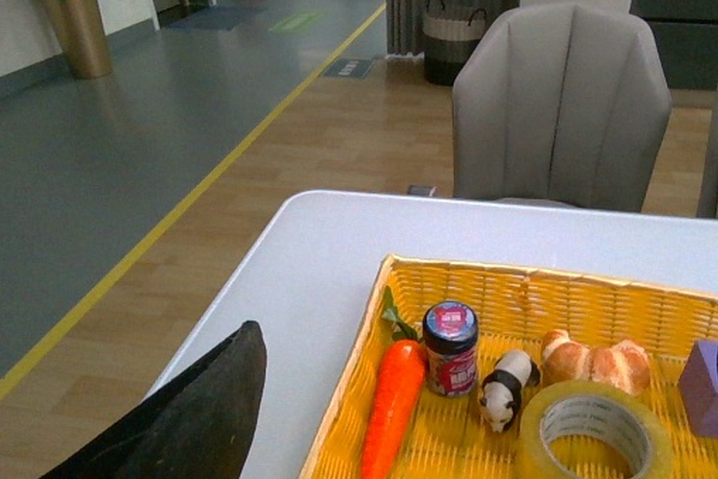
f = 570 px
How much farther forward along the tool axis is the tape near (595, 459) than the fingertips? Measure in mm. The forward offset of the tape near (595, 459) from the gripper's fingertips along the gripper's axis is 225 mm.
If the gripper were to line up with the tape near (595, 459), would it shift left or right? Aligning the TCP with the tape near (595, 459) requires a shift to the right.
